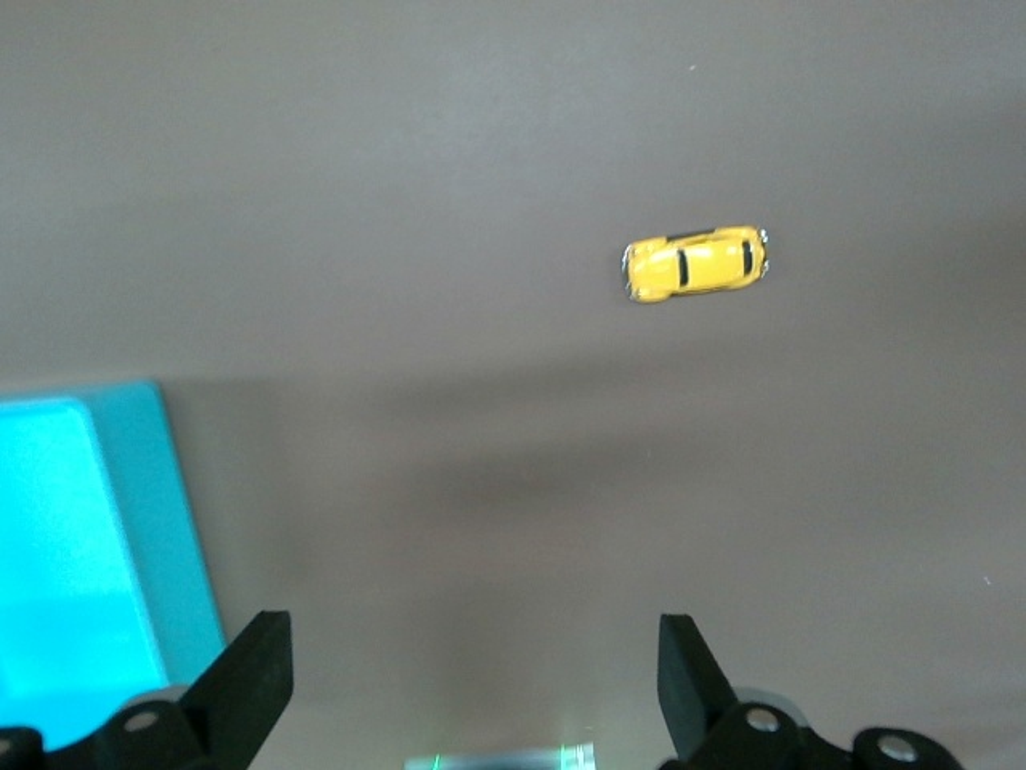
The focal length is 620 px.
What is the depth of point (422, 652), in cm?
59.4
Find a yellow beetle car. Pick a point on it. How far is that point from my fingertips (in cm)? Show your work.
Where the fingertips would meet: at (479, 627), depth: about 16.4 cm
Yellow beetle car: at (725, 257), depth: about 46.9 cm
Ahead = object depth - fingertip depth = 46.9 - 16.4 = 30.5 cm
Right of the fingertips: about 16.7 cm
Down from the fingertips: about -16.4 cm
Straight-line distance = sqrt(ahead^2 + right^2 + down^2) = sqrt(30.5^2 + 16.7^2 + (-16.4)^2) = 38.4 cm
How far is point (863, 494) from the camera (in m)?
0.545
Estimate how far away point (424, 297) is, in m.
0.504
